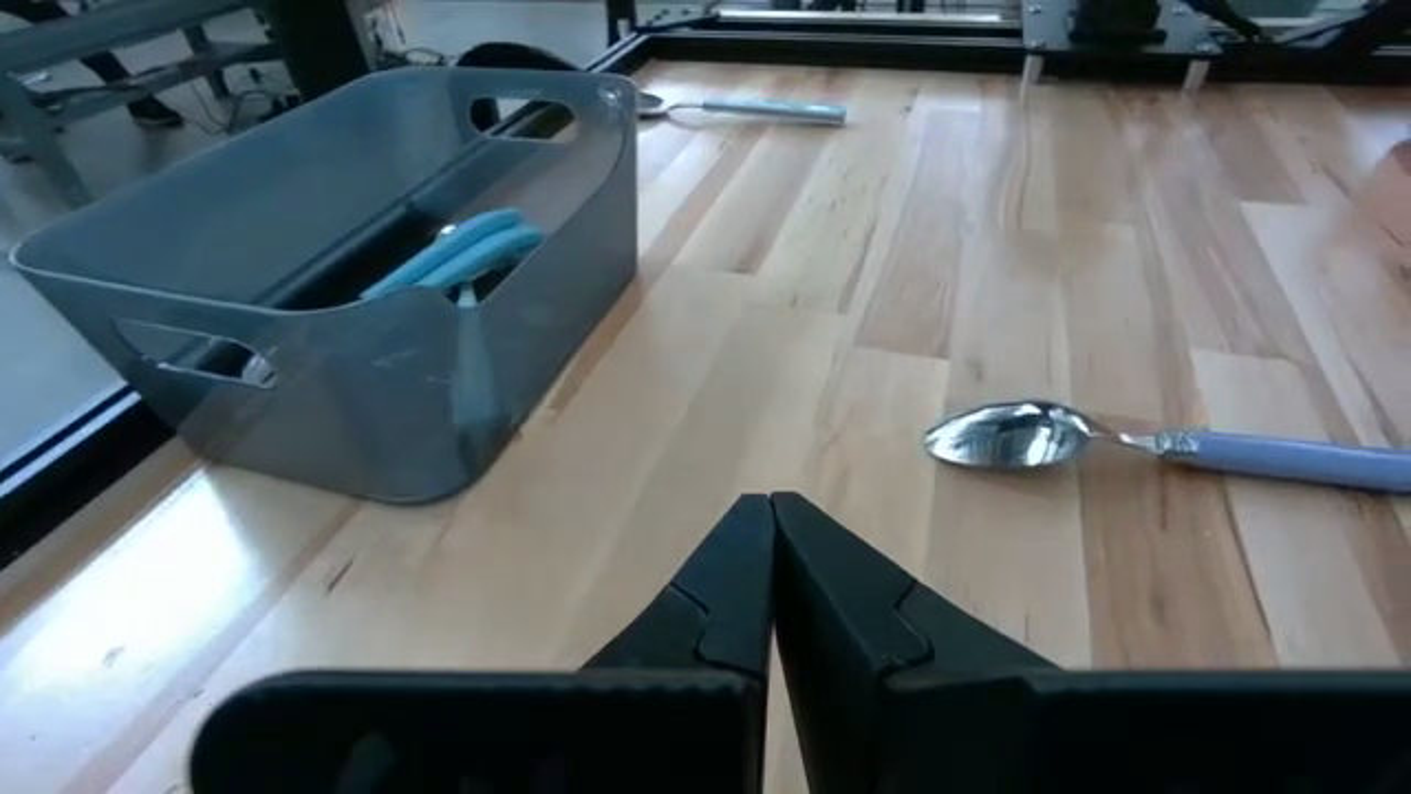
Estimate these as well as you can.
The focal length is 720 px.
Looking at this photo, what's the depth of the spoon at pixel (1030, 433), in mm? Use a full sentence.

The depth of the spoon at pixel (1030, 433) is 236 mm.

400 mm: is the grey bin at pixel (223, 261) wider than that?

No

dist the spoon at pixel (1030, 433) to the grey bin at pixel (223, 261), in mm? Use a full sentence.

The distance from the spoon at pixel (1030, 433) to the grey bin at pixel (223, 261) is 314 mm.

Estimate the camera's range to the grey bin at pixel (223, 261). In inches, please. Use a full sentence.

The camera is separated from the grey bin at pixel (223, 261) by 11.2 in.

